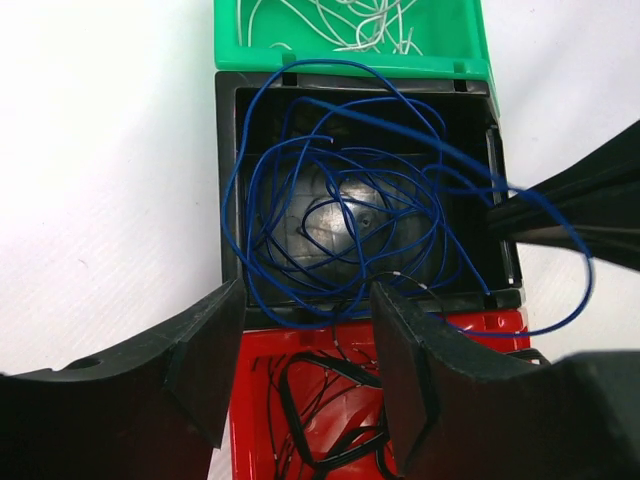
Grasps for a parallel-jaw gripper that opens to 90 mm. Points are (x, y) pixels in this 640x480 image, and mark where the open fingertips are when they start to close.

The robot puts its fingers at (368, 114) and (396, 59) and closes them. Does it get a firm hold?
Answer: No

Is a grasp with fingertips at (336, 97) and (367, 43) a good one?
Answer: Yes

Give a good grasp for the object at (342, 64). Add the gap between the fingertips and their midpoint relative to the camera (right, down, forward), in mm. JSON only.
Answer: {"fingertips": [[343, 106], [350, 31]], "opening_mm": 42, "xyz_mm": [12, -88, 194]}

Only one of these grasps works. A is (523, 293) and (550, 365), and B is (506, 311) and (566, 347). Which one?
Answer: A

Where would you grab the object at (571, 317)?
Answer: [[533, 306], [552, 350]]

